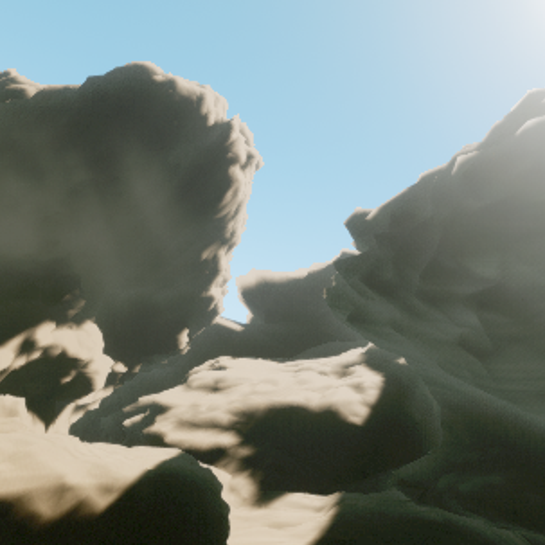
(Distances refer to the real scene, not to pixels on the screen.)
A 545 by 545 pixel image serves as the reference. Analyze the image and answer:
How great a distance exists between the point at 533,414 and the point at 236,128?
1287 inches

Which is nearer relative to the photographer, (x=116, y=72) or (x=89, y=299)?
(x=89, y=299)

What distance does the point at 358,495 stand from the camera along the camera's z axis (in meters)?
25.9

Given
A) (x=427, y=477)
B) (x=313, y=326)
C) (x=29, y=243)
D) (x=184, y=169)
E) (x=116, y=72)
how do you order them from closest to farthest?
(x=427, y=477)
(x=29, y=243)
(x=116, y=72)
(x=184, y=169)
(x=313, y=326)

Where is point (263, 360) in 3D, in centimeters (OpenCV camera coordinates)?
(-76, 702, 4689)

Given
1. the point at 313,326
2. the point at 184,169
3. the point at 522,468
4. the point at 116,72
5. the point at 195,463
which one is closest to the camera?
the point at 195,463

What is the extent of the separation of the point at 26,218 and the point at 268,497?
2122 cm

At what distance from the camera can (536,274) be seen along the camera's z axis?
1086cm

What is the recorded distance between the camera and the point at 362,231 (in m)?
13.4

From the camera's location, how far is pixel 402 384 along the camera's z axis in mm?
36063

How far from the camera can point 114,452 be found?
11612 mm

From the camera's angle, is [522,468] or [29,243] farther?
[29,243]

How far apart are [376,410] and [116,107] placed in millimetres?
24434

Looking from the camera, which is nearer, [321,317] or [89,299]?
[89,299]

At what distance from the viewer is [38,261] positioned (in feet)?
108

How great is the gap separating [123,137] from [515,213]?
30.9 metres

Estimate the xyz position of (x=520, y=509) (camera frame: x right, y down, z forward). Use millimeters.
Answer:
(7247, 6902, 17098)

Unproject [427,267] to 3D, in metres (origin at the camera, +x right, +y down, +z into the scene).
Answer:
(3.02, -0.13, 11.25)

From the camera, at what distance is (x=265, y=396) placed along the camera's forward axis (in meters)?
35.3

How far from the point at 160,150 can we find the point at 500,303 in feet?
106

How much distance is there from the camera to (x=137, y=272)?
43.5m

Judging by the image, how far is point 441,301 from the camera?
11.8 metres

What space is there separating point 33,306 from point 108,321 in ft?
42.3
